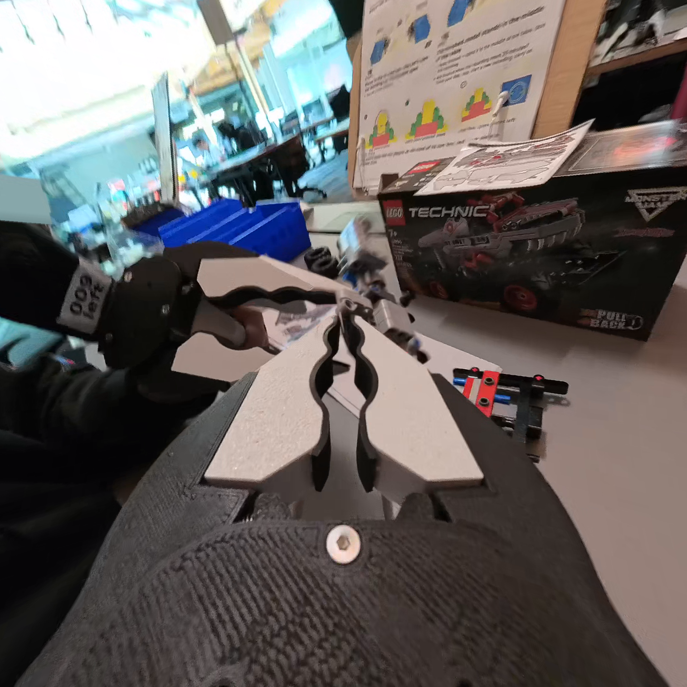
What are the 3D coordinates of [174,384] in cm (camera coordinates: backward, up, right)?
(-16.5, -2.3, -9.7)

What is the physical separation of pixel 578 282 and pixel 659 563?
0.657 feet

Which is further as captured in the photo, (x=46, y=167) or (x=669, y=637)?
(x=46, y=167)

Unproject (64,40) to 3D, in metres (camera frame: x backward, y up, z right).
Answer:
(-3.799, 3.997, -3.671)

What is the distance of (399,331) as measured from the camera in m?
0.146

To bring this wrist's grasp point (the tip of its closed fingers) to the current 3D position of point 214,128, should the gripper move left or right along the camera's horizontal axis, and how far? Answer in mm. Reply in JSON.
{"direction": "left", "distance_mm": 1792}

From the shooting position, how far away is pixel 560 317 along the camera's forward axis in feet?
0.935

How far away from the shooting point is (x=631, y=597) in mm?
150

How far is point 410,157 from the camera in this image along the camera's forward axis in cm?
42.8

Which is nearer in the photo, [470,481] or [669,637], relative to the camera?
[470,481]

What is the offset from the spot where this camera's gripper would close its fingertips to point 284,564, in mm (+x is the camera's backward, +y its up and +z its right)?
(105, -51, -10)

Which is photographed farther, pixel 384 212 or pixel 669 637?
pixel 384 212

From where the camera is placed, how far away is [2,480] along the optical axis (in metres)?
0.226

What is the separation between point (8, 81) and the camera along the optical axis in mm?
3727

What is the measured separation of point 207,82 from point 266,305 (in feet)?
19.848

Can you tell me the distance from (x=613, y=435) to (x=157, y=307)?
0.320 meters

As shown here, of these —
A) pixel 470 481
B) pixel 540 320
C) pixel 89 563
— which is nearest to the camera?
pixel 470 481

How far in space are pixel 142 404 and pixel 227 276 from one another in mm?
196

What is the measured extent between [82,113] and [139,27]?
1440 mm

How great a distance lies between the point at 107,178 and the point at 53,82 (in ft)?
3.784

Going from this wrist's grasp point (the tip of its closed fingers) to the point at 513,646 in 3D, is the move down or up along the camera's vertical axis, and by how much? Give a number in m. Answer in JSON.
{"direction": "down", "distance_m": 0.056}

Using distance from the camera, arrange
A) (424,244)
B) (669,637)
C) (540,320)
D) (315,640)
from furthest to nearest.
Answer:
1. (424,244)
2. (540,320)
3. (669,637)
4. (315,640)

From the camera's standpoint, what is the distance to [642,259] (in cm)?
21.2

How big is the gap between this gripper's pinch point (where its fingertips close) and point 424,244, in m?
0.233

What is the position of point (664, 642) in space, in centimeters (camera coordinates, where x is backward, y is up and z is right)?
(-13.8, -14.2, 15.3)

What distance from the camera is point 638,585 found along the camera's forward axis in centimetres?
15.3

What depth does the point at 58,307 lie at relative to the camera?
0.503ft
